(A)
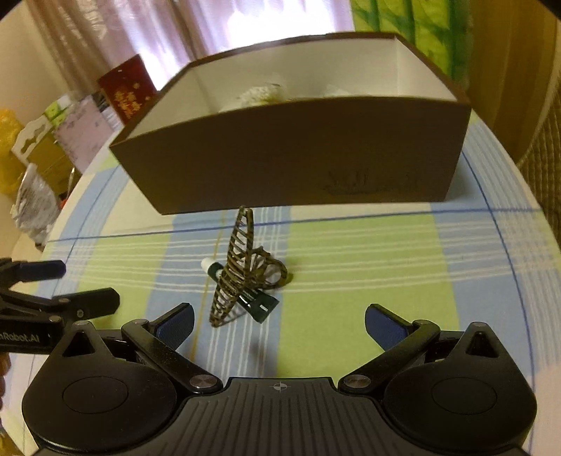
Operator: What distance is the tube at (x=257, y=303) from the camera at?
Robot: about 22.0 centimeters
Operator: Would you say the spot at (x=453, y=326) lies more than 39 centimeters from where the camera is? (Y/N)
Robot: N
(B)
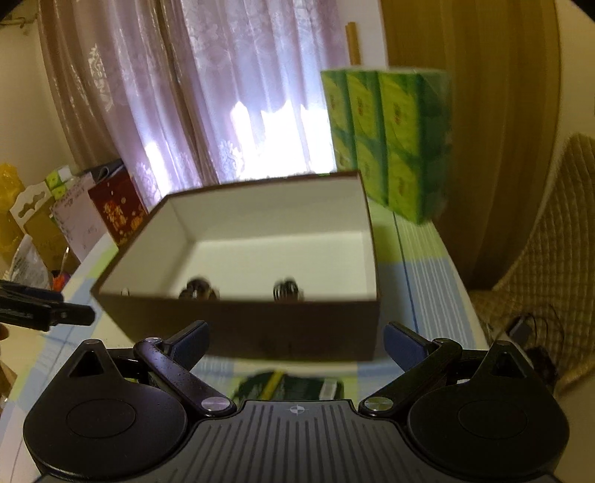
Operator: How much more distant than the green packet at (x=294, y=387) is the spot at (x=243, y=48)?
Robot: about 79.5 centimeters
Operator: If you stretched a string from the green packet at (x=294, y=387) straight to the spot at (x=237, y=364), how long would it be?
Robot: about 8.3 centimeters
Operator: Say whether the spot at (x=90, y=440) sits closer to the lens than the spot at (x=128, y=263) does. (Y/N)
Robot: Y
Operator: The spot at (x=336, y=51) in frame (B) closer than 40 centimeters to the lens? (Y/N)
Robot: N
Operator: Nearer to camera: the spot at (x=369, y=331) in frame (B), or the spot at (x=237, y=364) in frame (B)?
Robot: the spot at (x=369, y=331) in frame (B)
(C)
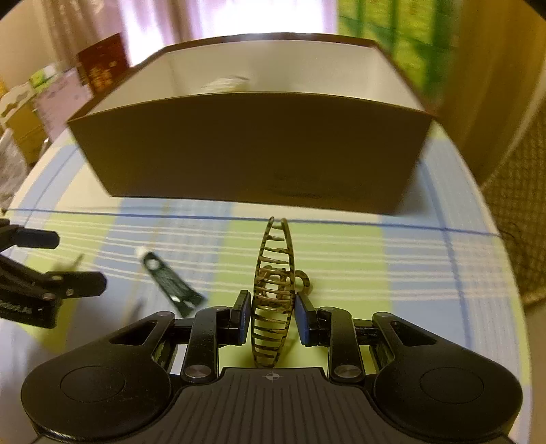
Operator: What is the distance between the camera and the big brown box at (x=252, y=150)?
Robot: about 20.1 centimeters
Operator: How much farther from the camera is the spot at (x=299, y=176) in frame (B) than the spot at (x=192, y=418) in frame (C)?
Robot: 38.0 centimeters
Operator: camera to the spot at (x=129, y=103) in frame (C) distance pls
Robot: about 27.6 centimeters
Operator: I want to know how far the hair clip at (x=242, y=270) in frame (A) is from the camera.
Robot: about 20.2 centimeters
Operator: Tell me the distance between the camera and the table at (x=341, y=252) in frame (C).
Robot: about 22.2 centimeters
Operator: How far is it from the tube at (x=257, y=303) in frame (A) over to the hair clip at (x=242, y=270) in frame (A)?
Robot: about 3.7 centimeters
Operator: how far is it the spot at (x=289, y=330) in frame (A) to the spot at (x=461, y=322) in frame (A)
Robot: about 14.5 centimeters
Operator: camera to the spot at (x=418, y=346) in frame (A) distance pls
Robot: about 7.1 centimeters
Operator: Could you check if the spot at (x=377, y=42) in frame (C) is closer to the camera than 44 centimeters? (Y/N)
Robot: Y
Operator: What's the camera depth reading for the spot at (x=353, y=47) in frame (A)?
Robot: about 30.7 centimeters
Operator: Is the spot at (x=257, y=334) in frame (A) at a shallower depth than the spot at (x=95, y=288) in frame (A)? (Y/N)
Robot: Y
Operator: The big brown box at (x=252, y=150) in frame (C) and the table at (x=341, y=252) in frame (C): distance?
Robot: about 11.7 centimeters
